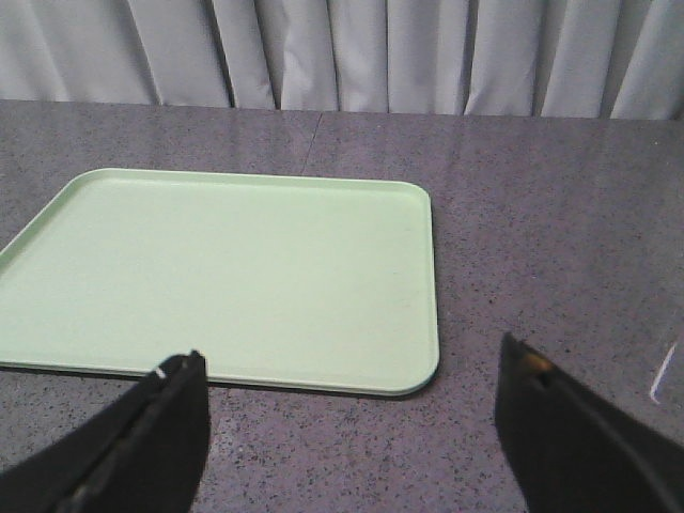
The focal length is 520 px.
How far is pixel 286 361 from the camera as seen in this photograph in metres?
0.375

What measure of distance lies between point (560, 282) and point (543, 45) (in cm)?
35.7

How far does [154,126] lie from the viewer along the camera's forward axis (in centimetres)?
69.4

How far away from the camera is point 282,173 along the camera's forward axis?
59.1 cm

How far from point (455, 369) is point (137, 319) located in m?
0.243

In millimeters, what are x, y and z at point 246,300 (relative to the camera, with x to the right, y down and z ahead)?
(-74, 46, 424)

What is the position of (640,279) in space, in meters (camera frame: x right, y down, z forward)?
(0.253, 0.030, 0.445)

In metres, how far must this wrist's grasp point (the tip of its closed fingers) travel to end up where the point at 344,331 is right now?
0.283

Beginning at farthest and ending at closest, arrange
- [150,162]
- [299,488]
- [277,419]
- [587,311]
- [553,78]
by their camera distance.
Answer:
[553,78], [150,162], [587,311], [277,419], [299,488]

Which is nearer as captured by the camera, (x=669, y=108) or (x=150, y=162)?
(x=150, y=162)

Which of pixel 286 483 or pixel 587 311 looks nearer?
pixel 286 483

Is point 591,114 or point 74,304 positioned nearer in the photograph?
point 74,304

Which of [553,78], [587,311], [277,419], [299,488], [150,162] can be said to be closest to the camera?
[299,488]

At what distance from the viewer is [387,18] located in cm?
66.3

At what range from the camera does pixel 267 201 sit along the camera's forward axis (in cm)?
53.7

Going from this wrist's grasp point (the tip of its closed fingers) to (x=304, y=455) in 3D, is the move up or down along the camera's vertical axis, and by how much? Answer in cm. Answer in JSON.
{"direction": "down", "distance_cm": 9.7}

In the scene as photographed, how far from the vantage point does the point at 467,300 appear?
426 mm

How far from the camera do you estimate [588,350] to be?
0.385 m

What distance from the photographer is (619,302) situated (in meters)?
0.423

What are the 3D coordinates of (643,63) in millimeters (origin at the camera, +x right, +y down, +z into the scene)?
(371, -219, 644)

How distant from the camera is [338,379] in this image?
1.186ft

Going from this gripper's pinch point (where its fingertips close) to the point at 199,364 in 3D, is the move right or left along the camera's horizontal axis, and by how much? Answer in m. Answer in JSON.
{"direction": "left", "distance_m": 0.032}

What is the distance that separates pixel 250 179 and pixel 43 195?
21.9 centimetres

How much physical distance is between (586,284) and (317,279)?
0.223 m

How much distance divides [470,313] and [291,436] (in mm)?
171

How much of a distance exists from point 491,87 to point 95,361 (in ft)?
1.845

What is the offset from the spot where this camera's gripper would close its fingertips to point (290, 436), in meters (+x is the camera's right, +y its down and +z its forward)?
(-0.033, 0.089, 0.216)
